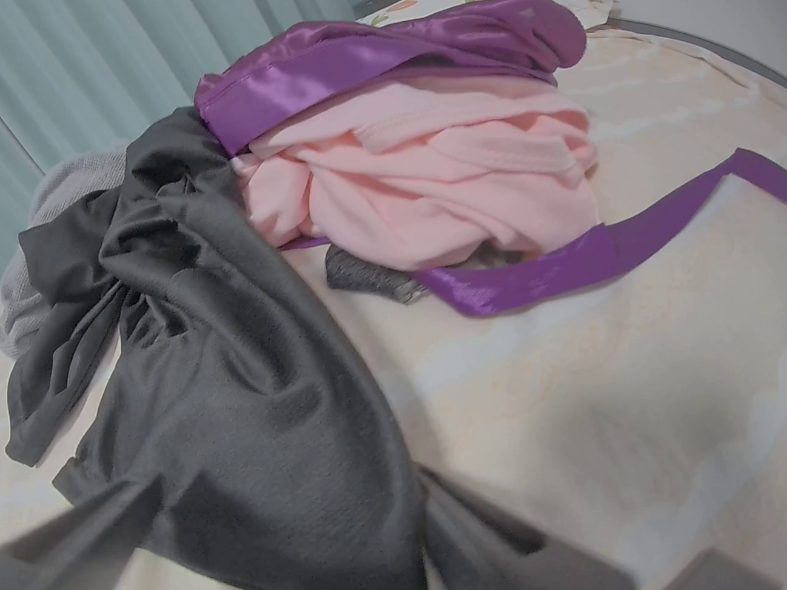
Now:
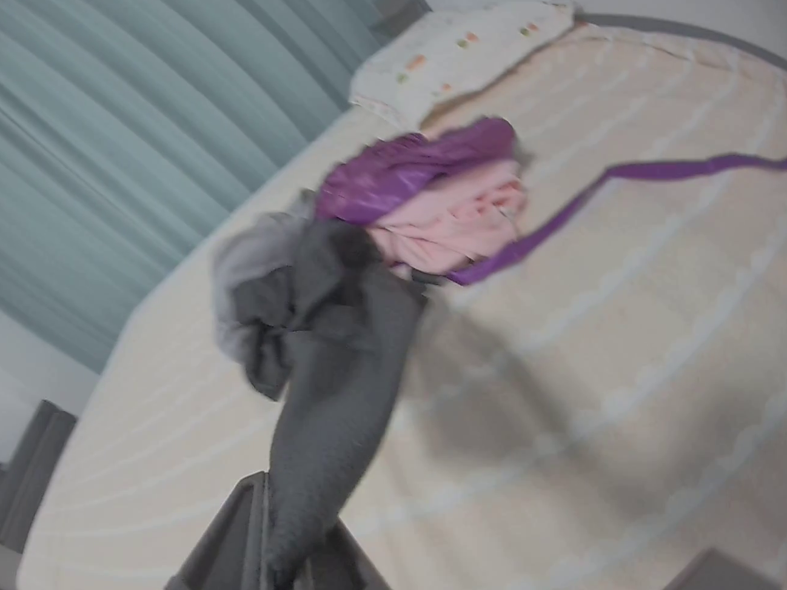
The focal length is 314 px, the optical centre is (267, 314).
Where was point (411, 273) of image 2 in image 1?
[333, 262]
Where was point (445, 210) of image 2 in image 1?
[442, 122]
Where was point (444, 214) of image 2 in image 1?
[441, 128]
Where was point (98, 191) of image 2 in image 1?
[5, 122]
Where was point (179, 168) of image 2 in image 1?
[99, 112]
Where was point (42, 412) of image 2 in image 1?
out of view
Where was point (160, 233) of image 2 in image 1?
hidden
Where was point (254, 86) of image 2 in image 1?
[205, 35]
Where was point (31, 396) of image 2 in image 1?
out of view
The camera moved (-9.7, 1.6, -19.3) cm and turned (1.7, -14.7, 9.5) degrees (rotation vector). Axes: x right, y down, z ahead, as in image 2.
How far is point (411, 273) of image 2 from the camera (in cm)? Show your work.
Match in image 1: (333, 262)
Lens distortion: too large to triangulate
Depth ≈ 32.5 cm
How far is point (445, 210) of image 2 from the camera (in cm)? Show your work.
Match in image 1: (442, 122)
Lens distortion: too large to triangulate
Depth ≈ 28.2 cm
